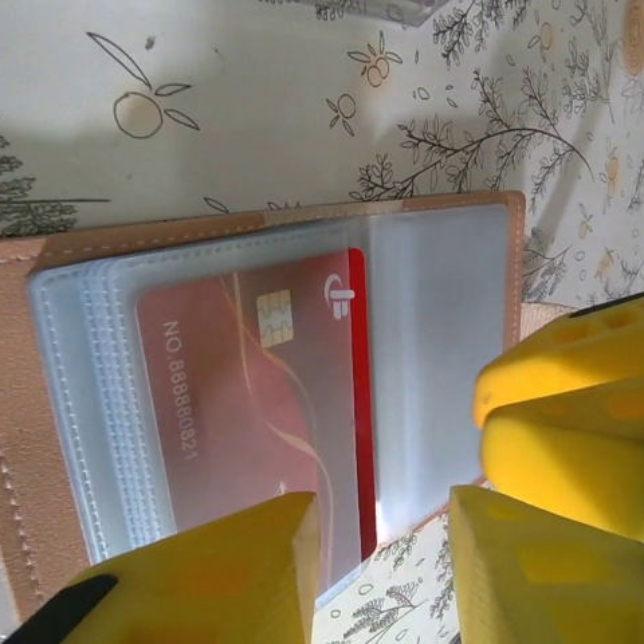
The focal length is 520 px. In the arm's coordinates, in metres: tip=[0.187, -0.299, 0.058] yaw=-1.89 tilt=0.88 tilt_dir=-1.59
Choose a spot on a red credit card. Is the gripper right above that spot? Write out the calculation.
Red credit card: pixel (256, 403)
Where the gripper would land: (278, 462)
Error right in the image ≈ -0.005 m
Error up in the image ≈ 0.014 m
Image right, in the arm's axes = (cos(yaw), sin(yaw)) = (cos(-1.89), sin(-1.89)) = (-0.314, -0.949)
Image up, in the arm's axes = (-sin(yaw), cos(yaw)) = (0.949, -0.314)
Move = error right × image right + error up × image up = -0.005 × (-0.314, -0.949) + 0.014 × (0.949, -0.314) = (0.015, 0.000) m
New position = tip + move = (0.187, -0.299) + (0.015, 0.000) = (0.202, -0.299) m
Distance to move = √(0.015² + 0.000²) = 0.015 m
Lined up (within 0.02 m)? 0.015 < 0.02, so yes
